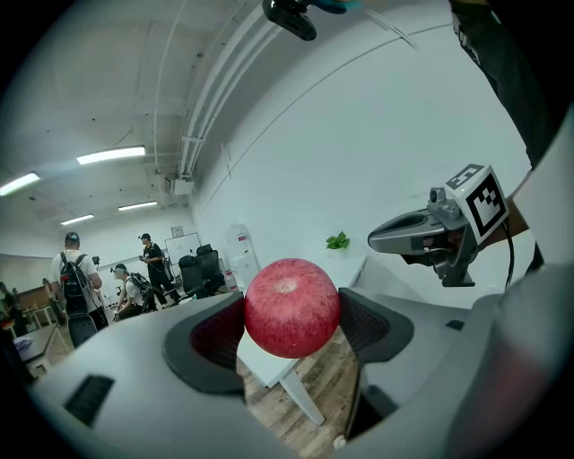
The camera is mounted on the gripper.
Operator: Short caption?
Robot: Gripper holding a round red fruit
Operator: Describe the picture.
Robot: A wide-angle view of a gripper holding a round red fruit in a white-walled room, with people on the left and another gripper bearing a black-and-white marker on the right.
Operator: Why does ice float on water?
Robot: Ice floats because it is less dense than liquid water.
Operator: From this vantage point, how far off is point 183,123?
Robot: 1.55 m
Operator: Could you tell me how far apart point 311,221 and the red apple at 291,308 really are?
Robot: 1.11 m
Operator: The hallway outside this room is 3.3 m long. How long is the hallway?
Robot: 3.3 m
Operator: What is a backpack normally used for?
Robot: Carrying belongings
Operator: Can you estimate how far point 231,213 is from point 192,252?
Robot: 3.26 m
